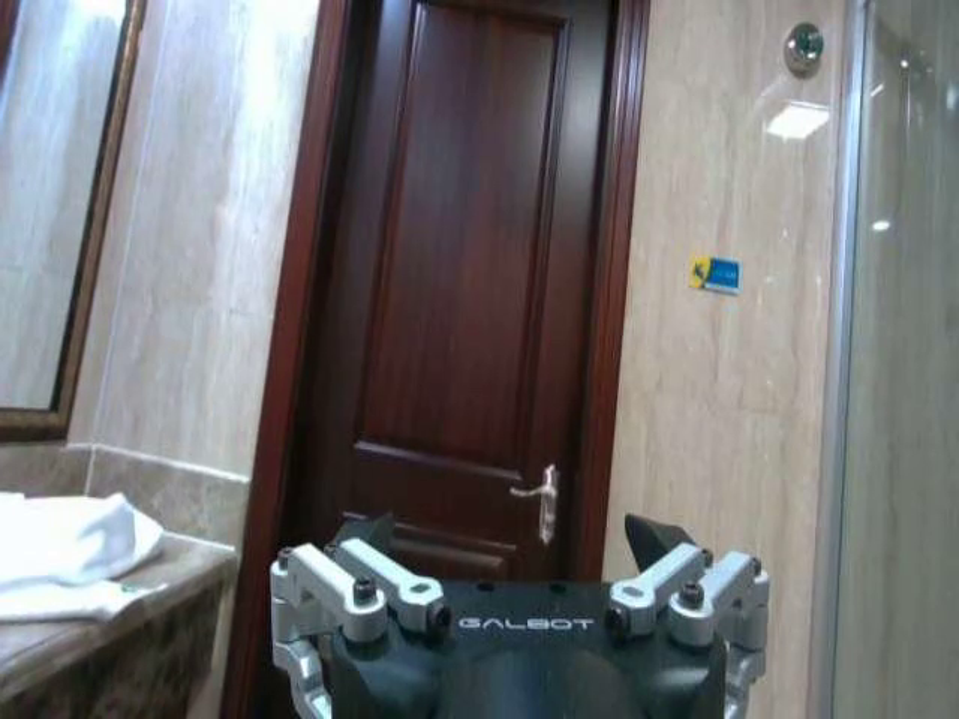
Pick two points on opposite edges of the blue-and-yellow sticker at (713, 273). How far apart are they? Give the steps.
Real size ~ 11.7 cm
Edge pixels: (691, 270), (739, 278)
Size in the image = sqrt((739 - 691)**2 + (278 - 270)**2) = 49 px
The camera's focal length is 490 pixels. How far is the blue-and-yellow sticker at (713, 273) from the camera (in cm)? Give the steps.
Distance = focal length * real size / size in the image = 490 * 11.7 / 49 = 117.0 cm
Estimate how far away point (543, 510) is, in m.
1.215
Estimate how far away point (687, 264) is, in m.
1.191
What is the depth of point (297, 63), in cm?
121.8
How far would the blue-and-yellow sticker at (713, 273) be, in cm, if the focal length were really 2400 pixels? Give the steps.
Distance = focal length * real size / size in the image = 2400 * 11.7 / 49 = 573.1 cm
